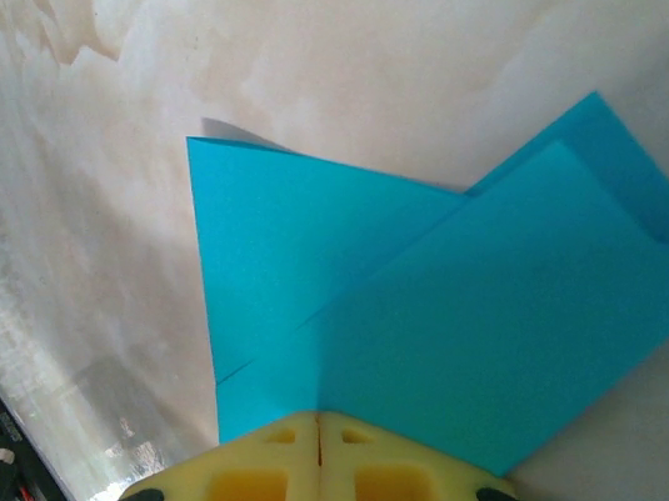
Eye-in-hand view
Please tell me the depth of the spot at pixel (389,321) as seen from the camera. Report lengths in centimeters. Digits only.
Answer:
7.2
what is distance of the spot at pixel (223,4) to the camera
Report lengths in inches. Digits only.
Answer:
3.1
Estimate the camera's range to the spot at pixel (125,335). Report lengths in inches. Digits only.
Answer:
6.0
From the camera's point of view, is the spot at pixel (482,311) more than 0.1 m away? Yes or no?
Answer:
No
